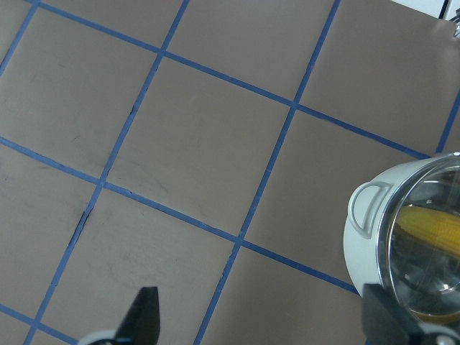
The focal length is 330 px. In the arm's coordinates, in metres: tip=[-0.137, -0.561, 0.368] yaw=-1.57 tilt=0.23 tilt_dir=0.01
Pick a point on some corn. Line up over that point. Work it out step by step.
Corn: pixel (435, 226)
Going straight down, the gripper lands at: (240, 239)
Offset right in the image ≈ 0.254 m
Offset up in the image ≈ 0.019 m
Image right, in the arm's axes = (cos(yaw), sin(yaw)) = (cos(-1.57), sin(-1.57)) = (0.001, -1.000)
Image up, in the arm's axes = (-sin(yaw), cos(yaw)) = (1.000, 0.001)
Move = offset right · image right + offset up · image up = 0.254 · (0.001, -1.000) + 0.019 · (1.000, 0.001) = (0.019, -0.254) m
Target = tip + move = (-0.137, -0.561) + (0.019, -0.254) = (-0.118, -0.815) m
Length of the move = √(0.019² + (-0.254)²) = 0.255 m
Lined up already (within 0.02 m)? 0.255 ≥ 0.02, so no
